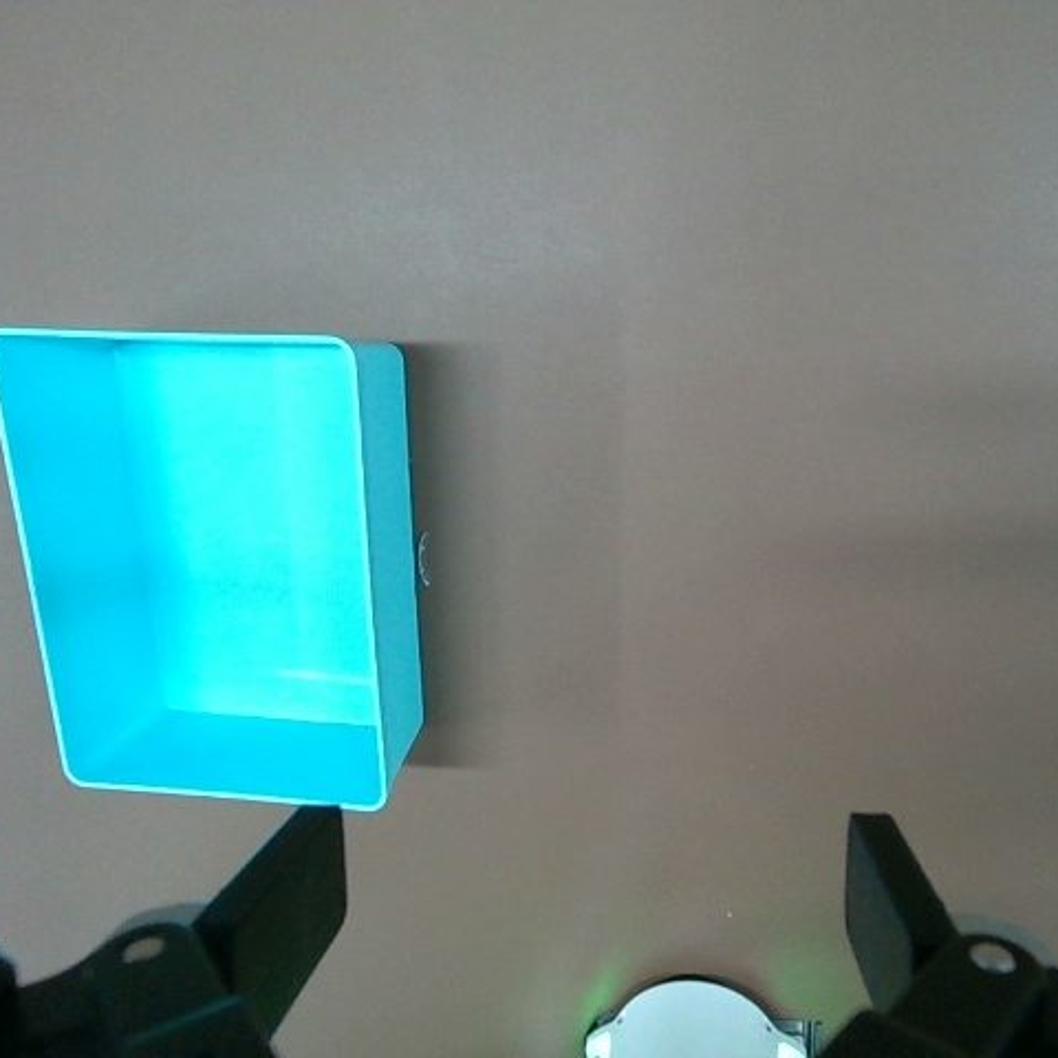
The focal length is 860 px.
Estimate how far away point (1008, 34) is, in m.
0.52
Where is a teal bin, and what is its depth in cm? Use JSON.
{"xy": [210, 483], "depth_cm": 64.4}
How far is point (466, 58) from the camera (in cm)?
54.9
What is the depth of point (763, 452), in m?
0.60
